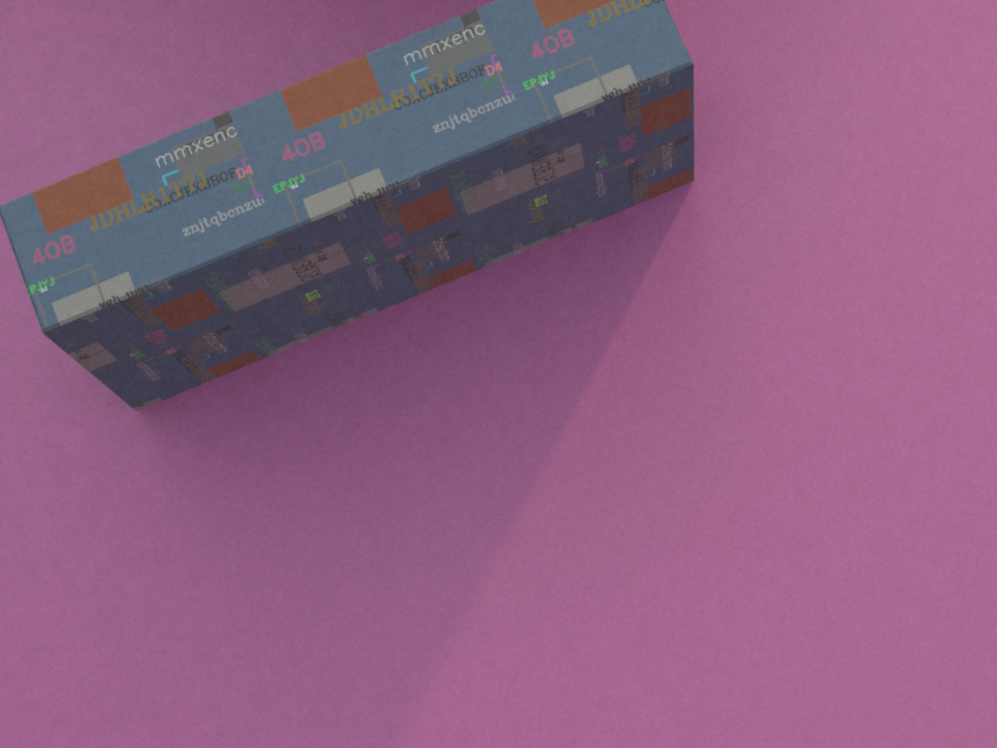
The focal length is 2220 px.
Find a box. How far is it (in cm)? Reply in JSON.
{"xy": [356, 189], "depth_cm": 56.2}
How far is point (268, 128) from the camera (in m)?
0.568
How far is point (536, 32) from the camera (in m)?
0.568
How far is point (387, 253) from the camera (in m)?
0.610
